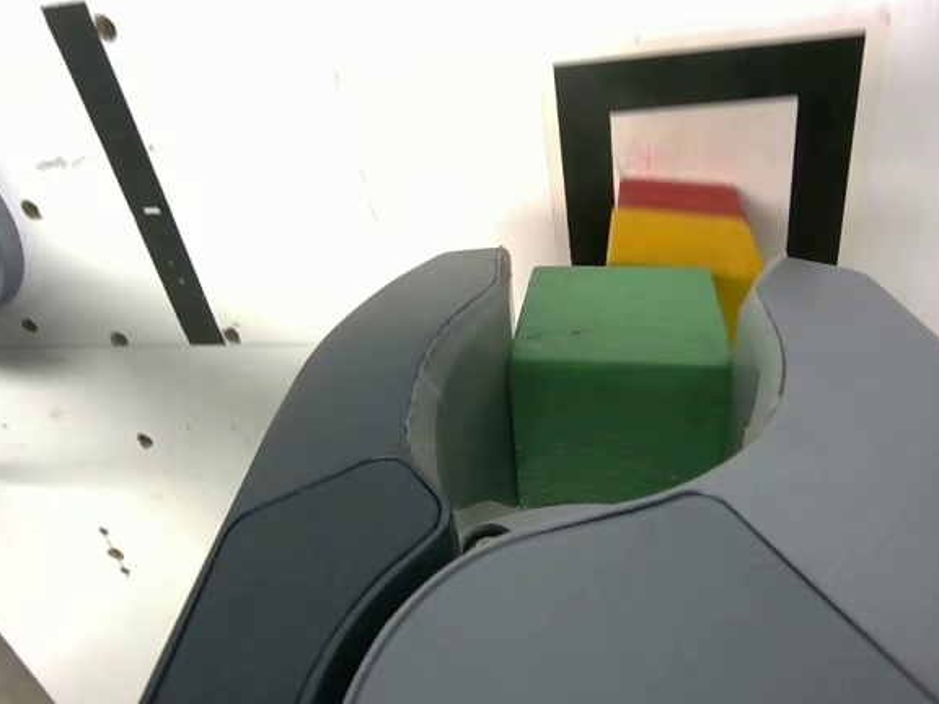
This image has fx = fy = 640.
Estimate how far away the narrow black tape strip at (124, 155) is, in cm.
25.8
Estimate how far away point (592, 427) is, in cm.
11.6
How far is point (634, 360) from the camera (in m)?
0.111
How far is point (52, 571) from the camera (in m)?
0.436
